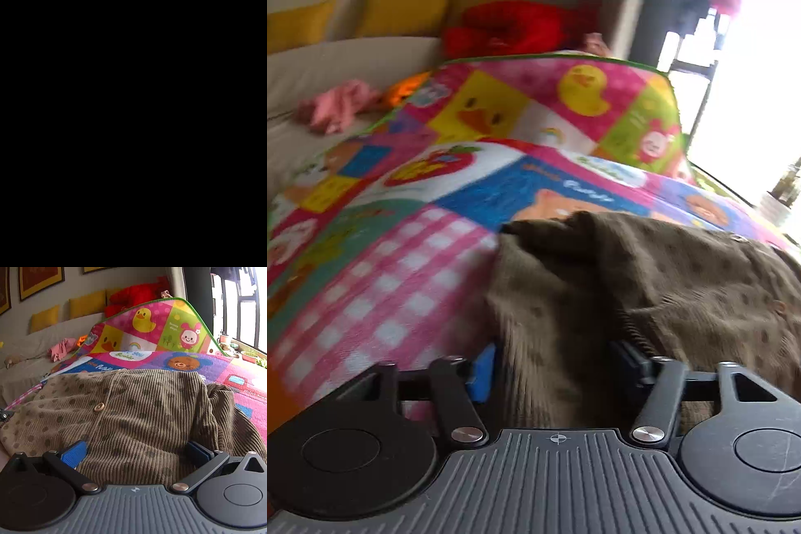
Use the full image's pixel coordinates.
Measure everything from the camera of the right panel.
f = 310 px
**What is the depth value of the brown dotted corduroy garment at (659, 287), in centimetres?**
The brown dotted corduroy garment at (659, 287) has a depth from the camera of 17.8 cm.

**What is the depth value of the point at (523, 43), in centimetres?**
The point at (523, 43) has a depth from the camera of 81.7 cm.

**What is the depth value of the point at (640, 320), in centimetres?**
The point at (640, 320) has a depth from the camera of 14.8 cm.

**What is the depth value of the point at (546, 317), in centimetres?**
The point at (546, 317) has a depth from the camera of 17.4 cm.

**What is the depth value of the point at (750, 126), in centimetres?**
The point at (750, 126) has a depth from the camera of 191.1 cm.

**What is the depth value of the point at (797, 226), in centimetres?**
The point at (797, 226) has a depth from the camera of 158.0 cm.

